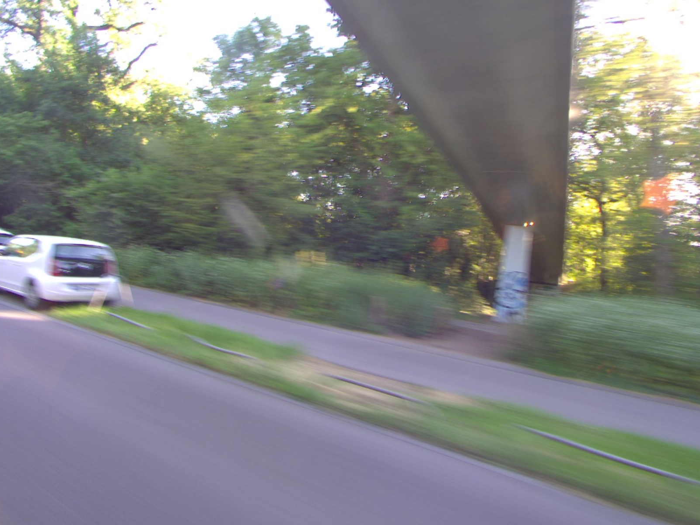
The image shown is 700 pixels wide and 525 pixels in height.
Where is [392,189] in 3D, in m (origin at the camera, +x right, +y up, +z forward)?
(2.24, 3.76, 23.20)

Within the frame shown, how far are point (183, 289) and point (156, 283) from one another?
1.18 m

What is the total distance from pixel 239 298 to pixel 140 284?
4.39m

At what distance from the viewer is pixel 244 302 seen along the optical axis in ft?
39.4

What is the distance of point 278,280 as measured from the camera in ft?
36.9

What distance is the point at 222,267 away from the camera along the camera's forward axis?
42.2ft

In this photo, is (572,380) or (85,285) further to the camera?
(85,285)

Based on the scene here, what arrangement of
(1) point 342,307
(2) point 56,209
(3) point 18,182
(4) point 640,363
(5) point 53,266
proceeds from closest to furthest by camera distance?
(4) point 640,363 < (5) point 53,266 < (1) point 342,307 < (2) point 56,209 < (3) point 18,182

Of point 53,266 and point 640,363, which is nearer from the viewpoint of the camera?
point 640,363

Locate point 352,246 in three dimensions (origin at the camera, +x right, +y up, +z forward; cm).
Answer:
(14, 79, 2277)

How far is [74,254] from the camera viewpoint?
9.53 m

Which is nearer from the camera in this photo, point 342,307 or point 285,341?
point 285,341

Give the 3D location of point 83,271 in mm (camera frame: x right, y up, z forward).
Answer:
(-5603, -186, 8957)

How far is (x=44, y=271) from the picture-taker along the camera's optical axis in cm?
854

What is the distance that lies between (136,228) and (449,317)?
11.7m

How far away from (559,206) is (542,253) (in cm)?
1121

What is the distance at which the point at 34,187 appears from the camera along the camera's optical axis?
19.1 metres

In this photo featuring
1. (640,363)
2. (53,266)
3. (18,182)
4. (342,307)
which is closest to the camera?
(640,363)

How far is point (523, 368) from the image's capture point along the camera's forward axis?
8.30 m

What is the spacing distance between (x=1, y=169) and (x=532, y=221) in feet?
77.1

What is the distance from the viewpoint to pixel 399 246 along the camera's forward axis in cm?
2011

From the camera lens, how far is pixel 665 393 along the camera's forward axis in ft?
23.9

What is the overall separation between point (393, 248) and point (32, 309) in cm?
1510
